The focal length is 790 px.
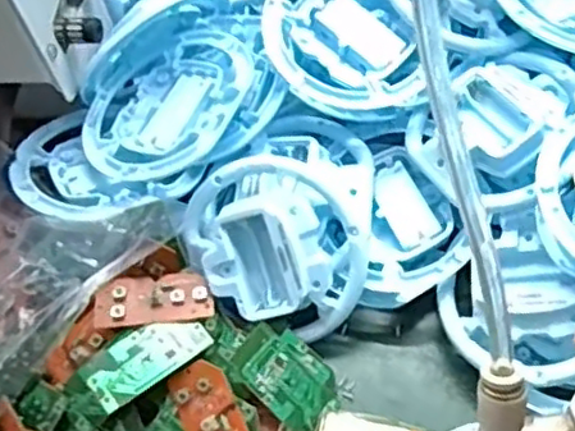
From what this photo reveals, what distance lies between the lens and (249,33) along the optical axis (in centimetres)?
48.3

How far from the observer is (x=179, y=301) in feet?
1.414

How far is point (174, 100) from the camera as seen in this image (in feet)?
1.542

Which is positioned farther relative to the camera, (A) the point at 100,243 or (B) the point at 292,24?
(B) the point at 292,24

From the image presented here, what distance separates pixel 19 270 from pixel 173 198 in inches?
3.71

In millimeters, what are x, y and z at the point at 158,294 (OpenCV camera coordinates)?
(-67, 41, 433)

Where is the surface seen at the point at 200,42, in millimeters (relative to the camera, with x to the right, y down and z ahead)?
(-52, -106, 486)

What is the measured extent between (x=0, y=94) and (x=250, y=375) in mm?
219

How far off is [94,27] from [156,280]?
14.7cm

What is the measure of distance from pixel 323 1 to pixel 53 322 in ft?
0.755

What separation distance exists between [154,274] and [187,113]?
9.3 cm

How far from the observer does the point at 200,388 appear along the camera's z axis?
0.413 metres

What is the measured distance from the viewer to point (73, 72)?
1.548 ft

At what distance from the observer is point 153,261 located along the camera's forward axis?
1.448 ft

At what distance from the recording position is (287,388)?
1.371 ft

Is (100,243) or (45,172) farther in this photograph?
(45,172)

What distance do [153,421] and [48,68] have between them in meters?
0.198

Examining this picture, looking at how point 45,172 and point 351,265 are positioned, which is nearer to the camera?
point 351,265

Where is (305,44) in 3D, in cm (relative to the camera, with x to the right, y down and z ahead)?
(1.1, -9.9, 45.3)

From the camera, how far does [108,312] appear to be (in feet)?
1.414

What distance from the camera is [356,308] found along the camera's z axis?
42.9 cm
